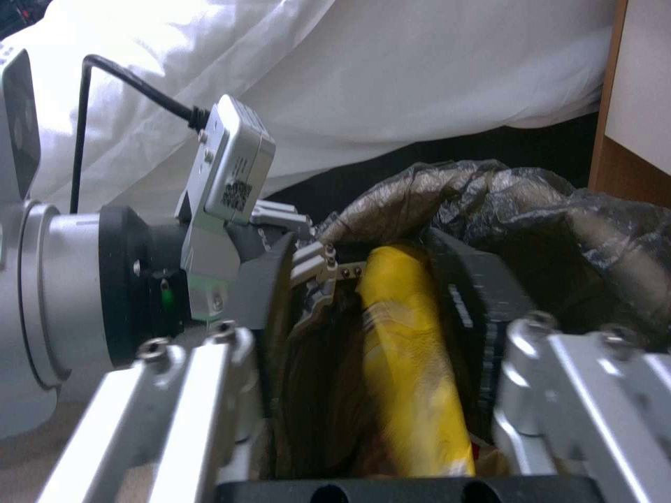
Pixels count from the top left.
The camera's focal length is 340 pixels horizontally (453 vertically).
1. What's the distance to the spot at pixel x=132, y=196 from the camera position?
It's roughly 364 millimeters from the lens.
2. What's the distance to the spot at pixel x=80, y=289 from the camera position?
It's roughly 161 millimeters from the lens.
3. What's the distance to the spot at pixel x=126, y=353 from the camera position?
It's roughly 175 millimeters from the lens.
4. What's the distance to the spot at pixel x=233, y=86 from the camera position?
It's roughly 348 millimeters from the lens.
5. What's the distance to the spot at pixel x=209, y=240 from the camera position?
It's roughly 186 millimeters from the lens.
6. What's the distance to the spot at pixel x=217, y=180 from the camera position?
It's roughly 176 millimeters from the lens.
